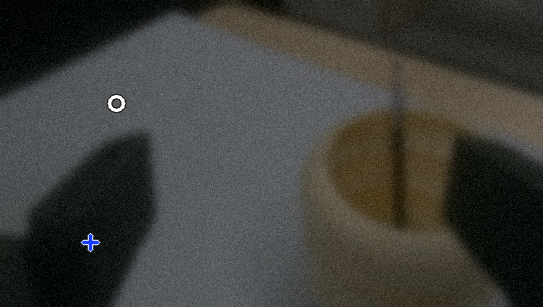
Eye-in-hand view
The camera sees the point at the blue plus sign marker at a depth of 6.7 cm.
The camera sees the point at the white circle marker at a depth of 42.4 cm.
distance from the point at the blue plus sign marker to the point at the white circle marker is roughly 38.8 cm
